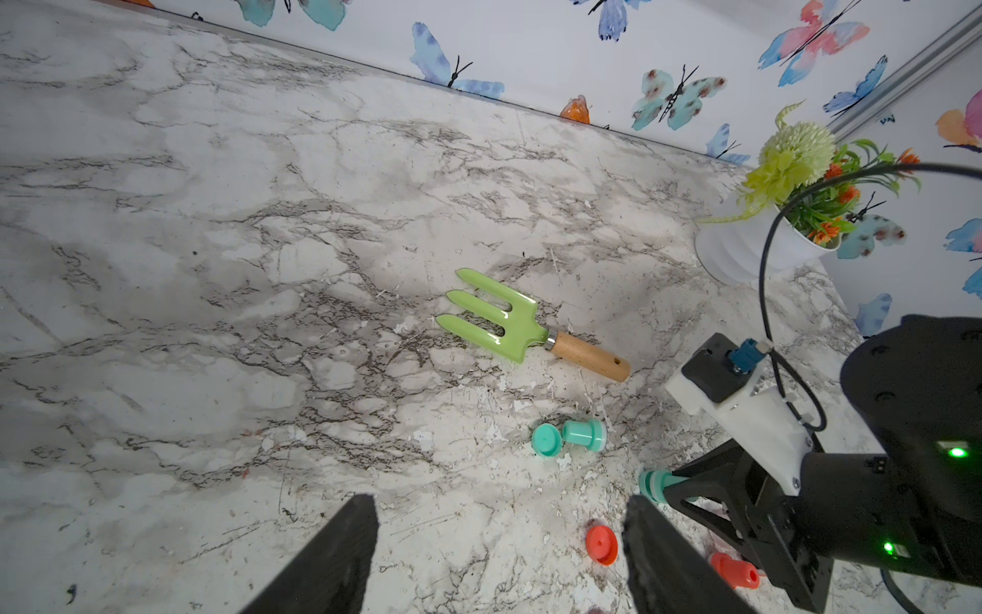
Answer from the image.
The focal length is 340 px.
Input: If this photo were flipped upside down, would the teal cap located at 547,440 appear above the red cap located at 601,540?
Output: no
Input: If someone wants to set a spoon beside the teal cap located at 547,440 on the side opposite the gripper, which side, left or right, in the camera's view should they use?
Output: right
